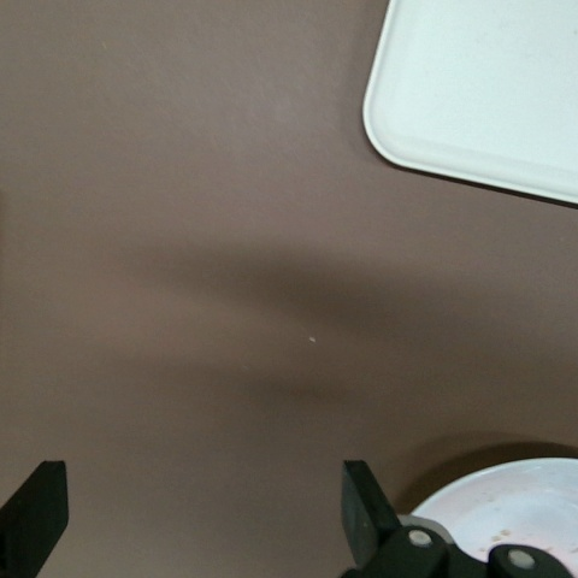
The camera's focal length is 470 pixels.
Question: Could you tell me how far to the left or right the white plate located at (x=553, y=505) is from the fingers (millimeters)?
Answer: 241 mm to the right.

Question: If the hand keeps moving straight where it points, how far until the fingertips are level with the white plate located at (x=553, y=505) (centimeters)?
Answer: 16.3 cm.

